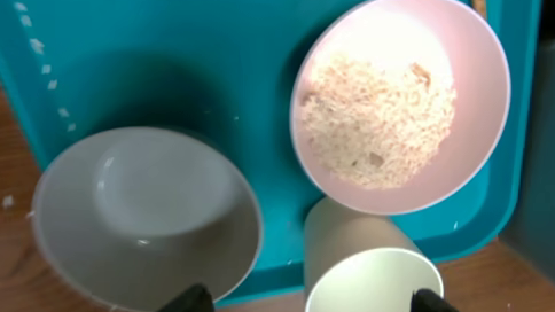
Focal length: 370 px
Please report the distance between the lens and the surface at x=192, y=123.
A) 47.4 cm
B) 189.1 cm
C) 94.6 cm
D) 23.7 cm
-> D
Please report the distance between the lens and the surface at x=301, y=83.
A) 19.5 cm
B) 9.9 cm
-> A
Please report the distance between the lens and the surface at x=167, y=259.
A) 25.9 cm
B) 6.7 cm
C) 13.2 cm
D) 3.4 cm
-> A
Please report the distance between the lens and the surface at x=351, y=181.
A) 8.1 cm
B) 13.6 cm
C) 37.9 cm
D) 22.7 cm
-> D
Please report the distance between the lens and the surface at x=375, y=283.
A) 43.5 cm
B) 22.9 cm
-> B
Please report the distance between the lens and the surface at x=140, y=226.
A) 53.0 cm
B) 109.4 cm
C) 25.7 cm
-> C
